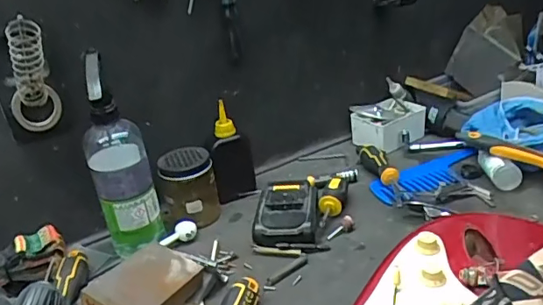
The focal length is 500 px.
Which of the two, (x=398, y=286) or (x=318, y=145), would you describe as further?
(x=318, y=145)

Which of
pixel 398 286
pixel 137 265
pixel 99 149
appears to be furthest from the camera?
pixel 99 149

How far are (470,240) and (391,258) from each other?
0.10 m

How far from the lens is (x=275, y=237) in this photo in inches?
22.88

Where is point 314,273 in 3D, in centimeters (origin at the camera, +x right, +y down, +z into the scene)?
(4.7, 13.2, 54.3)

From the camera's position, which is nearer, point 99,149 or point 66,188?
point 99,149

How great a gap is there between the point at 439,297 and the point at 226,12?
1.468ft

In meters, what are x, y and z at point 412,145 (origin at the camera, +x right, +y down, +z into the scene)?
(0.220, -0.012, 0.771)

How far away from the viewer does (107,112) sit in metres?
0.55

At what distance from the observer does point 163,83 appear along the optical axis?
64.9 centimetres

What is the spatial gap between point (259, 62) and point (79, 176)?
35.1 cm

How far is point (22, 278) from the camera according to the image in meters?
0.57

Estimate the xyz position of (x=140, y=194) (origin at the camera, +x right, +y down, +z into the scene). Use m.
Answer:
(-0.152, 0.048, 0.576)

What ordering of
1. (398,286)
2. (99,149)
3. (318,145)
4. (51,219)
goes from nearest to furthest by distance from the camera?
(398,286) → (99,149) → (51,219) → (318,145)

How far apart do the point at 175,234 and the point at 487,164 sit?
41.4 cm

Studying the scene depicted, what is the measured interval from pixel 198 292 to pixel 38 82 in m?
0.28

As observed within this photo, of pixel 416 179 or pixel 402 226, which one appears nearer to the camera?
pixel 402 226

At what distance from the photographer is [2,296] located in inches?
20.02

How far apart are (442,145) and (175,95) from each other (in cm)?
40.8

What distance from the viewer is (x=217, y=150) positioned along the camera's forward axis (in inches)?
27.10

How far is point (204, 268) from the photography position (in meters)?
0.53

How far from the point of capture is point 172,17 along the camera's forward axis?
24.40 inches

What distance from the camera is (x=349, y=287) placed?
509mm
